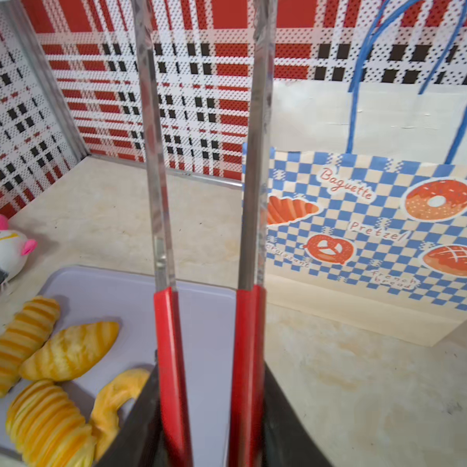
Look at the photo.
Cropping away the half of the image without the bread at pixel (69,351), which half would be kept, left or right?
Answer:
Left.
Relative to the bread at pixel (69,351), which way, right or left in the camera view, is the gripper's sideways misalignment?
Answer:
Right.
